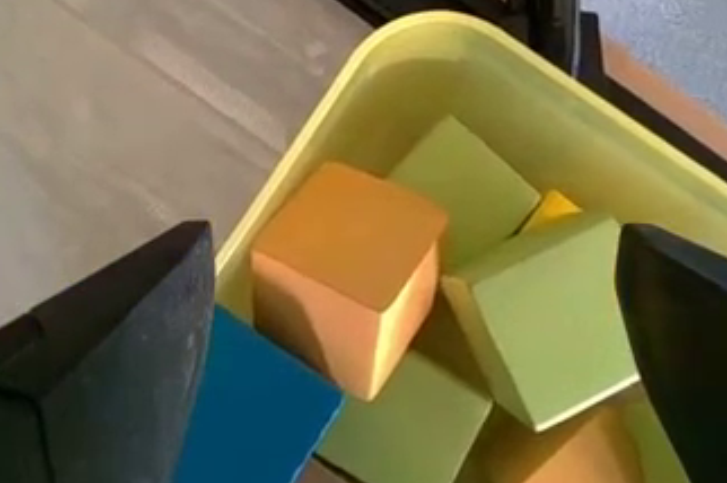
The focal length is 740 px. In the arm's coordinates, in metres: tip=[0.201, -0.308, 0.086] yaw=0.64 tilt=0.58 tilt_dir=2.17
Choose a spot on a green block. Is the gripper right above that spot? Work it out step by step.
Green block: at (403, 434)
Spot straight below the gripper: (392, 276)
Offset right in the picture ≈ 0.005 m
Offset up in the picture ≈ -0.031 m
Picture right, in the arm's axes = (cos(yaw), sin(yaw)) = (cos(0.64), sin(0.64)) = (0.802, 0.597)
Picture up, in the arm's axes = (-sin(yaw), cos(yaw)) = (-0.597, 0.802)
Move = offset right × picture right + offset up × picture up = 0.005 × (0.802, 0.597) + (-0.031) × (-0.597, 0.802) = (0.023, -0.022) m
New position = tip + move = (0.201, -0.308) + (0.023, -0.022) = (0.224, -0.330) m
Length of the move = √(0.023² + (-0.022)²) = 0.032 m
Lined up (within 0.02 m)? 0.032 ≥ 0.02, so no
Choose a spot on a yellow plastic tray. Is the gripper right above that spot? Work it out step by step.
Yellow plastic tray: at (439, 64)
Spot straight below the gripper: (392, 276)
Offset right in the picture ≈ 0.012 m
Offset up in the picture ≈ 0.042 m
Picture right, in the arm's axes = (cos(yaw), sin(yaw)) = (cos(0.64), sin(0.64)) = (0.802, 0.597)
Picture up, in the arm's axes = (-sin(yaw), cos(yaw)) = (-0.597, 0.802)
Move = offset right × picture right + offset up × picture up = 0.012 × (0.802, 0.597) + 0.042 × (-0.597, 0.802) = (-0.015, 0.041) m
New position = tip + move = (0.201, -0.308) + (-0.015, 0.041) = (0.186, -0.267) m
Length of the move = √((-0.015)² + 0.041²) = 0.044 m
Lined up (within 0.02 m)? 0.044 ≥ 0.02, so no
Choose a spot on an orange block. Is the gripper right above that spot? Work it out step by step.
Orange block: at (563, 470)
Spot straight below the gripper: (392, 276)
Offset right in the picture ≈ 0.038 m
Offset up in the picture ≈ -0.038 m
Picture right, in the arm's axes = (cos(yaw), sin(yaw)) = (cos(0.64), sin(0.64)) = (0.802, 0.597)
Picture up, in the arm's axes = (-sin(yaw), cos(yaw)) = (-0.597, 0.802)
Move = offset right × picture right + offset up × picture up = 0.038 × (0.802, 0.597) + (-0.038) × (-0.597, 0.802) = (0.053, -0.008) m
New position = tip + move = (0.201, -0.308) + (0.053, -0.008) = (0.254, -0.316) m
Length of the move = √(0.053² + (-0.008)²) = 0.054 m
Lined up (within 0.02 m)? 0.054 ≥ 0.02, so no
